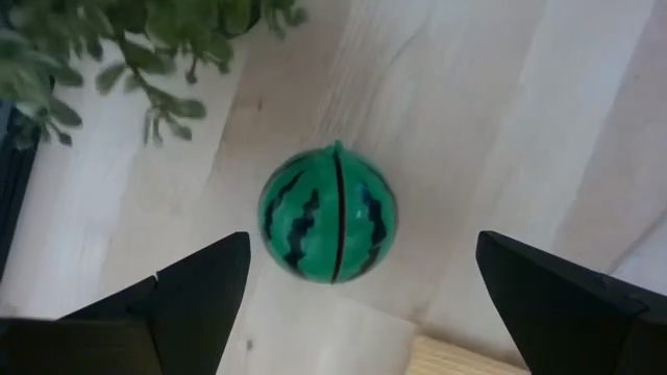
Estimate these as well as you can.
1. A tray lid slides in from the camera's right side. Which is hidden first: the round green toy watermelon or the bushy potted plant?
the round green toy watermelon
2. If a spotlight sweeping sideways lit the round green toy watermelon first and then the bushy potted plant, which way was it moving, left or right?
left
